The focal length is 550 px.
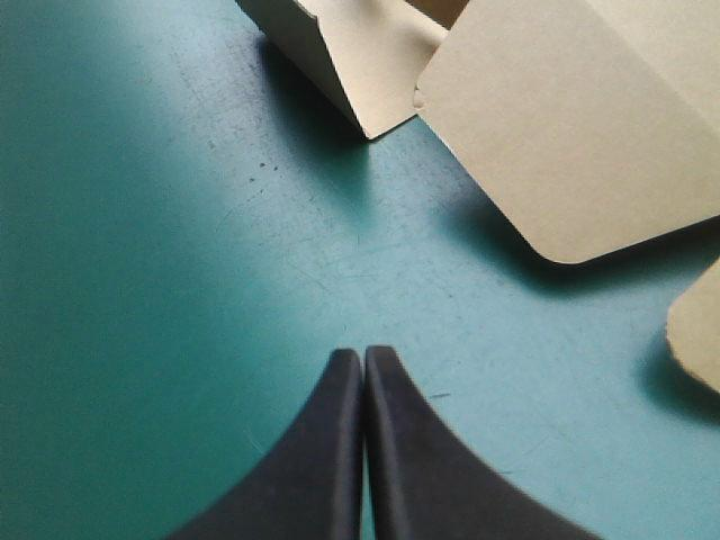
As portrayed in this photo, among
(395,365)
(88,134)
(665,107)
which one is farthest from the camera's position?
(88,134)

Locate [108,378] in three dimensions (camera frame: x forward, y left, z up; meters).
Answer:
(0.289, 0.127, -0.070)

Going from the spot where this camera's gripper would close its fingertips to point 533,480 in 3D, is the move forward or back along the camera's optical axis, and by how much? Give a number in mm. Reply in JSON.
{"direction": "forward", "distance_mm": 109}

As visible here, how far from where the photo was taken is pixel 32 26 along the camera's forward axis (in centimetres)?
50.9

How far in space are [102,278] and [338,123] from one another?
175 mm

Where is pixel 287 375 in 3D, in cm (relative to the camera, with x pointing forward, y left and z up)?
(27.3, 3.3, -6.5)

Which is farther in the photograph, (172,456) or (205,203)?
(205,203)

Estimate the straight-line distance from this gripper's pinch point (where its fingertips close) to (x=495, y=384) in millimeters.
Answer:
151

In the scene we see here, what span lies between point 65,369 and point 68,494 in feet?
0.215

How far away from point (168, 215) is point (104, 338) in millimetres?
84

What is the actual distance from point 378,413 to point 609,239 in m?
0.199

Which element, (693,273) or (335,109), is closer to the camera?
(693,273)

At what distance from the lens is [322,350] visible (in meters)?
0.278

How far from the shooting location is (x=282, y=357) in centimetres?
28.0

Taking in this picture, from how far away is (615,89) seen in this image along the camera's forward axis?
243mm

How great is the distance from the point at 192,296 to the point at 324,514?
0.262 metres

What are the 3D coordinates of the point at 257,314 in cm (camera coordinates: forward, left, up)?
(29.6, 5.2, -3.9)

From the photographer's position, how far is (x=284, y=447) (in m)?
0.080

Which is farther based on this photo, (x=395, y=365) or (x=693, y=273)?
(x=693, y=273)

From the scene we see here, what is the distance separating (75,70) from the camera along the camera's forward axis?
1.501ft

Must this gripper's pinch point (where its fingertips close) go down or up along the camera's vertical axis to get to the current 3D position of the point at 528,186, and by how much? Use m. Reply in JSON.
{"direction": "up", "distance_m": 0.059}

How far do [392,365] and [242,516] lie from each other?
4.9 cm

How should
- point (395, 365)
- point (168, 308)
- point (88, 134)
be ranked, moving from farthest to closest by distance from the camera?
point (88, 134) → point (168, 308) → point (395, 365)

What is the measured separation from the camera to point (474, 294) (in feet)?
0.924

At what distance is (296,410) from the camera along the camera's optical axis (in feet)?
0.863

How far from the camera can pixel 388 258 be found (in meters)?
0.303

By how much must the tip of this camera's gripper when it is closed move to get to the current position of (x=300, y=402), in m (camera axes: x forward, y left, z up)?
(0.145, 0.028, -0.045)
